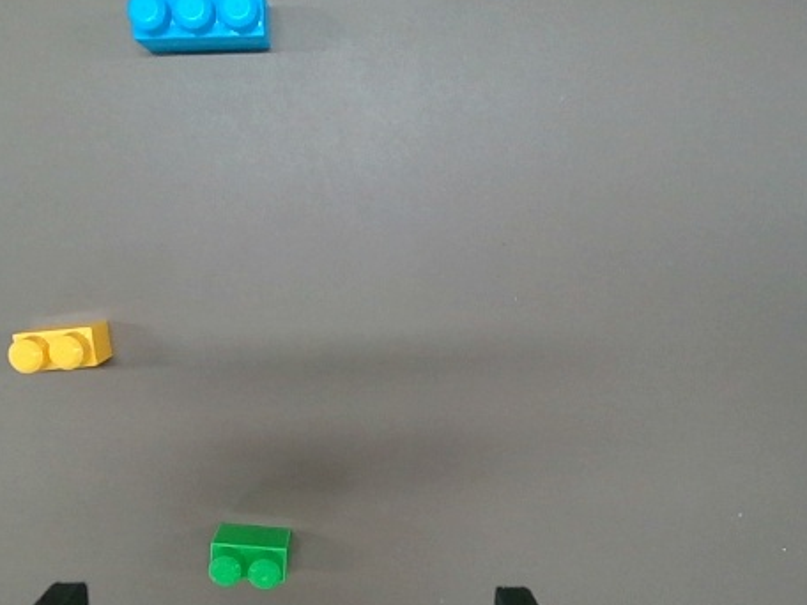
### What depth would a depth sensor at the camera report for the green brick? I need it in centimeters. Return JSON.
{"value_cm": 56}

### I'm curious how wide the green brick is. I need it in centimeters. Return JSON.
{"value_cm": 6}

